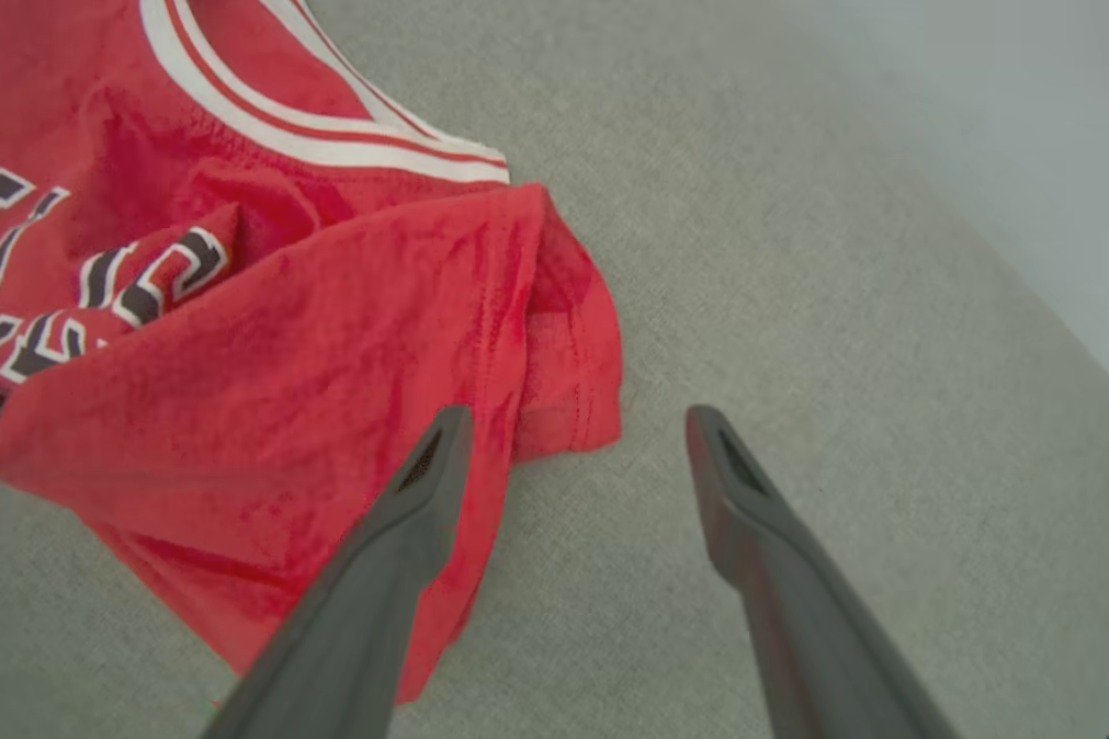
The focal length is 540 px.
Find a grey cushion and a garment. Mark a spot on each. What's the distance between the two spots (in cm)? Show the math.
Grey cushion: at (824, 310), depth ≈ 25.6 cm
Garment: at (215, 270), depth ≈ 16.0 cm
Difference in the image plane ≈ 23.0 cm
Depth difference = 25.6 - 16.0 = 9.6 cm
Total distance = √(difference in the image plane² + depth difference²) = √(23.0² + 9.6²) = 24.9 cm
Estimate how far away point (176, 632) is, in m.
0.18
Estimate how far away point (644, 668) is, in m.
0.21
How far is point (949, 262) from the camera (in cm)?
29.1
